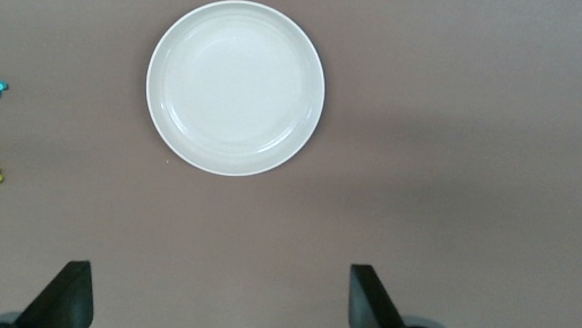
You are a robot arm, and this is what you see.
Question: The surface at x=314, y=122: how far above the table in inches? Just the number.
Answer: 0.9

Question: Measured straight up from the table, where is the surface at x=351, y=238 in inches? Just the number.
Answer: 0.0

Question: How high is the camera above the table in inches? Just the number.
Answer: 20.0

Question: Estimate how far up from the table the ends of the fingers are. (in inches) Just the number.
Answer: 14.3

